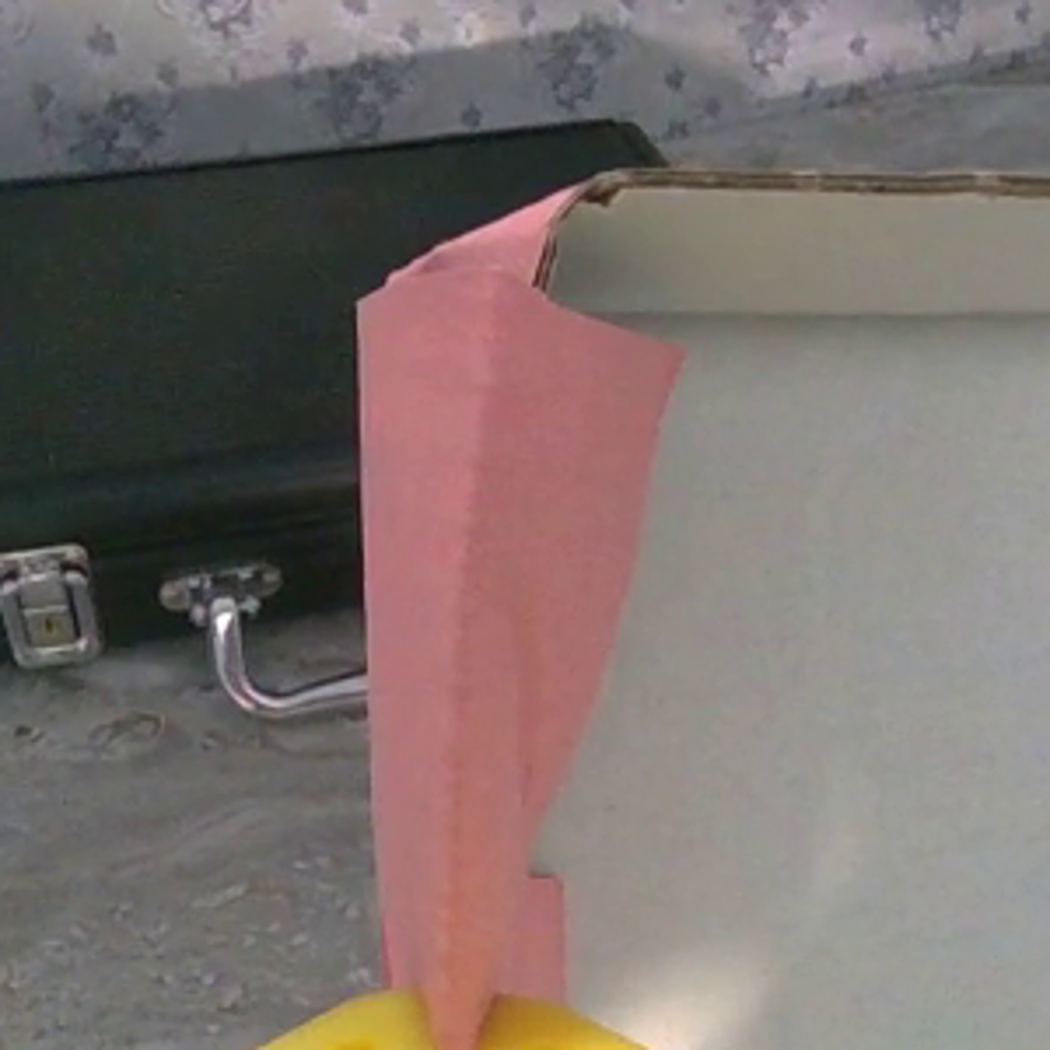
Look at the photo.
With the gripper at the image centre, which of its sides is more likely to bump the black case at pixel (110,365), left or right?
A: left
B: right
A: left
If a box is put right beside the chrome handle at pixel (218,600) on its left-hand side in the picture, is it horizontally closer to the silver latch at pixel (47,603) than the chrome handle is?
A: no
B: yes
B: yes
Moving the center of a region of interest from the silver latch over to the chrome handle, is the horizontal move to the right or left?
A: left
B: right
B: right
